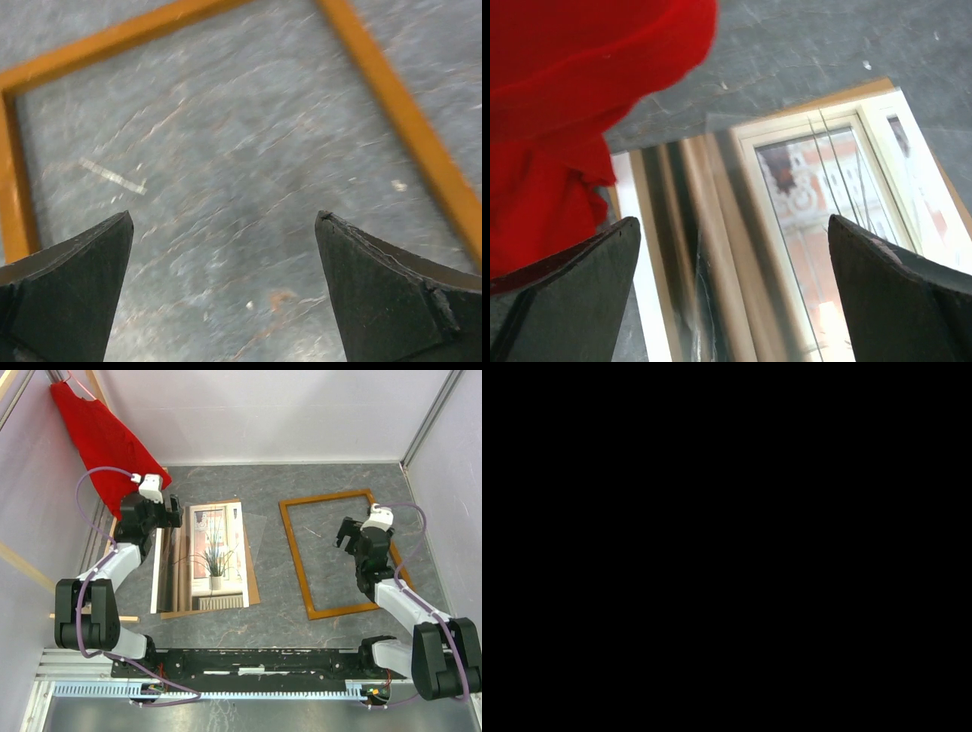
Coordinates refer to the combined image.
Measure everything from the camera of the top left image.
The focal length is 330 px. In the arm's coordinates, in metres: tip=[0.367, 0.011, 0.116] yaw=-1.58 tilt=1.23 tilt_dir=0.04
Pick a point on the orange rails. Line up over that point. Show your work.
Orange rails: at (2, 165)
Where the gripper would land: (241, 250)
Error right in the image: about -0.202 m
Error up in the image: about 0.070 m
Image right, in the arm's axes = (cos(yaw), sin(yaw)) = (cos(-1.58), sin(-1.58)) = (-0.009, -1.000)
Image up, in the arm's axes = (-sin(yaw), cos(yaw)) = (1.000, -0.009)
Move = error right * image right + error up * image up = -0.202 * (-0.009, -1.000) + 0.070 * (1.000, -0.009) = (0.072, 0.201) m
Goal = tip + move = (0.367, 0.011) + (0.072, 0.201) = (0.439, 0.212) m
Length of the move = sqrt(0.072^2 + 0.201^2) = 0.214 m
Lined up to begin with (within 0.02 m)? 0.214 >= 0.02, so no
